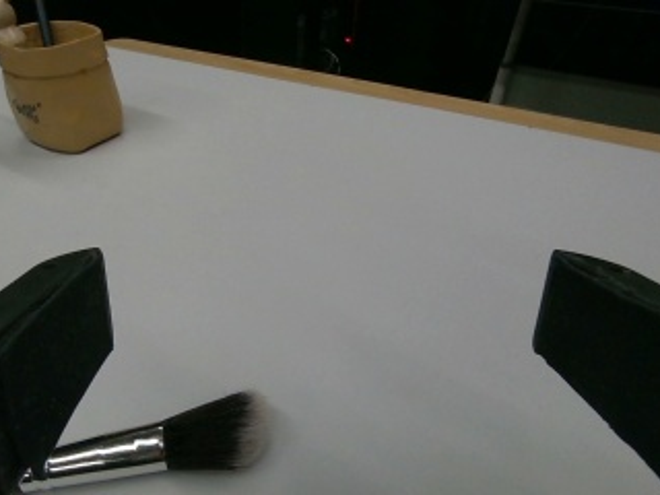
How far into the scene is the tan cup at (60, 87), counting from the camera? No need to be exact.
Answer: It's about 308 mm away.
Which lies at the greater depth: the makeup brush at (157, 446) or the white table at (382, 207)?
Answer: I think the white table.
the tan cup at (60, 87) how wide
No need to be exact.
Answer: It's about 75 mm across.
